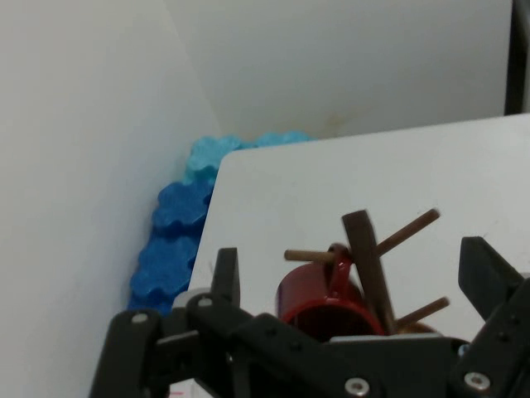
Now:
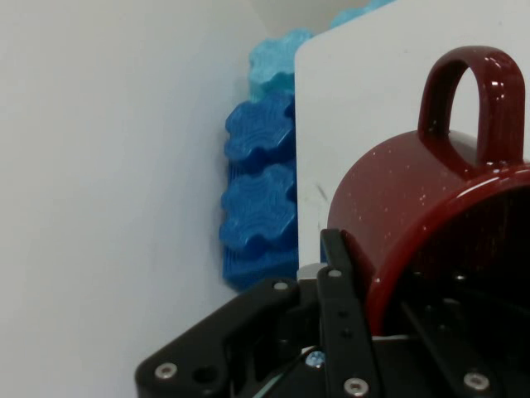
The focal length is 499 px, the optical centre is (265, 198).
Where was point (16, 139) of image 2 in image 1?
[5, 192]
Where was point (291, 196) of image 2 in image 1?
[190, 265]
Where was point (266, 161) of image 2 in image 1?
[181, 232]
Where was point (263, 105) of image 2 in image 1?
[190, 189]
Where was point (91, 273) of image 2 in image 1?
[29, 293]
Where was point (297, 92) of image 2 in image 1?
[215, 189]
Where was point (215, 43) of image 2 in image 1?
[167, 129]
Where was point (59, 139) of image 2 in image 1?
[32, 194]
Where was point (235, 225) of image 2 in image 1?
[144, 277]
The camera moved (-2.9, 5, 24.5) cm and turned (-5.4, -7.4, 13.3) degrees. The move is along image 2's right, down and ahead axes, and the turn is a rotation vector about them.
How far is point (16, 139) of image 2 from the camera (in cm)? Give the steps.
In image 1: (5, 192)
Lens distortion: small
Without the rotation = (5, 192) rotated by (5.4, 7.4, -13.3) degrees = (82, 196)
Parallax in x = 82 - 16 = 66 px
Pixels from centre = 82 - 265 = -183 px
Depth = (focal length * move right - pixels from centre * move ahead) / parallax = (499 * (-2.9) - (-183) * 24.5) / 66 = (-1447.1 - (-4483.5)) / 66 = 3036.4 / 66 = 46.0 cm
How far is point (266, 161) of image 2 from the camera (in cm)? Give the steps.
In image 1: (181, 232)
Lens distortion: small
Without the rotation = (181, 232) rotated by (5.4, 7.4, -13.3) degrees = (250, 196)
Parallax in y = 196 - 161 = 35 px
Pixels from centre = 196 - 198 = -2 px
Depth = (focal length * move down - pixels from centre * move ahead) / parallax = (499 * 5 - (-2) * 24.5) / 35 = (2495 - (-49)) / 35 = 2544 / 35 = 72.7 cm
